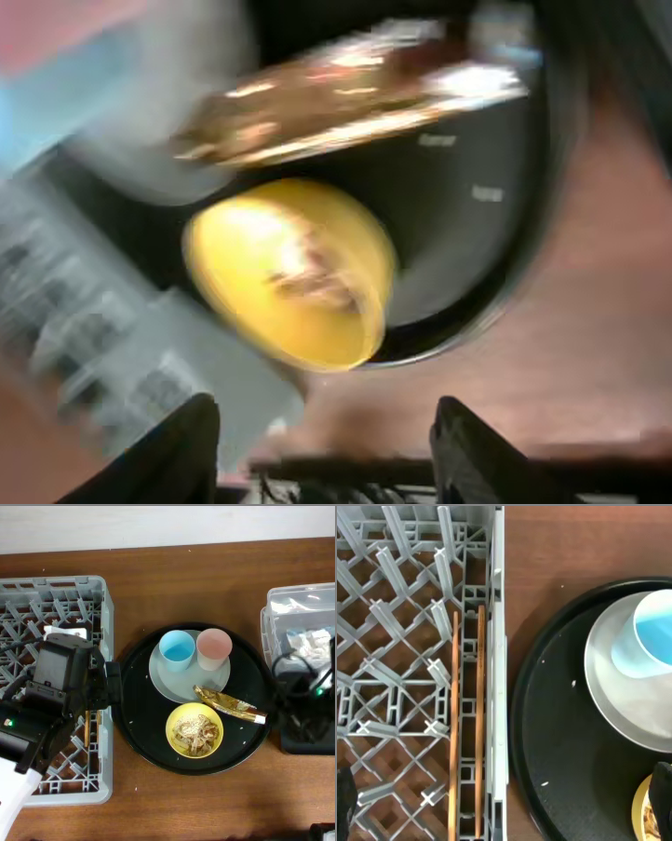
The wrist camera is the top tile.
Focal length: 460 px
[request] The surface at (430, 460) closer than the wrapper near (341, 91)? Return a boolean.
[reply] False
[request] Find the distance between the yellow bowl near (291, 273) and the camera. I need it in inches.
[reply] It's about 11.2 inches away.
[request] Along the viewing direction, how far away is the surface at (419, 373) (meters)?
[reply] 0.322 meters.
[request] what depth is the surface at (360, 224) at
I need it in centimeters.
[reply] Around 23.1 centimeters.
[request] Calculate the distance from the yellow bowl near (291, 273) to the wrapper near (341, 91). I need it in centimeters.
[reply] Straight line: 13.4 centimeters.
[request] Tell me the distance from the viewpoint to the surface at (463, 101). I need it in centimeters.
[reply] Approximately 17.4 centimeters.
